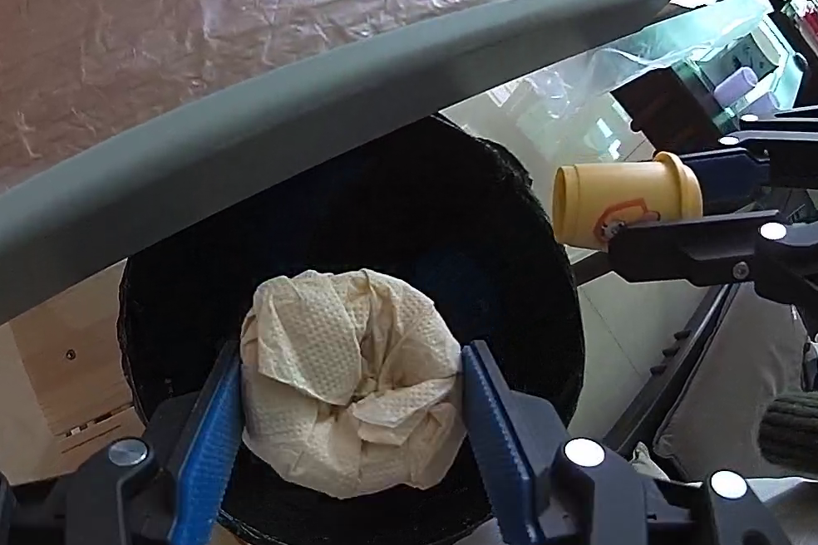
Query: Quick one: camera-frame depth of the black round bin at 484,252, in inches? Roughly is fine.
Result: Relative to the camera, the black round bin at 484,252 sits at a depth of 12 in.
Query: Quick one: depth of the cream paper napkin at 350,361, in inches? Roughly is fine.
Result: Relative to the camera, the cream paper napkin at 350,361 sits at a depth of 4 in.
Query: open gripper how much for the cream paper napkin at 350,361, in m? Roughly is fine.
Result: The physical width of the cream paper napkin at 350,361 comes out to 0.05 m.
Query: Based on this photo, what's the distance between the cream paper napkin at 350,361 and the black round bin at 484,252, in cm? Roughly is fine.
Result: The straight-line distance between the cream paper napkin at 350,361 and the black round bin at 484,252 is 21 cm.
